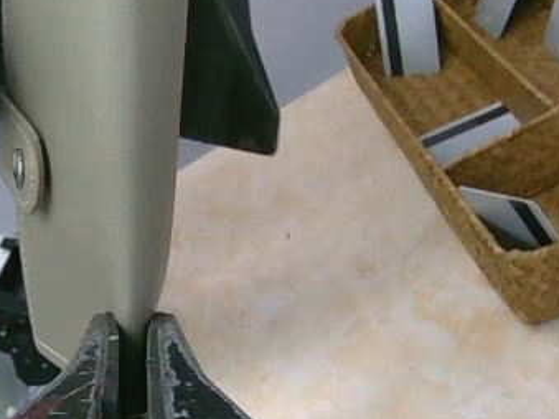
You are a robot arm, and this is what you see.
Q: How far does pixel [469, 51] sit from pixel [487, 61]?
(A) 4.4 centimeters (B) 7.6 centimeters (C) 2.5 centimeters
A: A
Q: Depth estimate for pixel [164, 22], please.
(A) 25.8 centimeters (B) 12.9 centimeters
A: B
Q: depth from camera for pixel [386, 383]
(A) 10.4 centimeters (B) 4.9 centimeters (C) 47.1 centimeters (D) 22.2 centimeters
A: C
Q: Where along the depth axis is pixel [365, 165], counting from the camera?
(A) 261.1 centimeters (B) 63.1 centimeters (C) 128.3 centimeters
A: B
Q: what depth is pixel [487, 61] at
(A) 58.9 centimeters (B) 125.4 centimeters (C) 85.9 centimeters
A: A
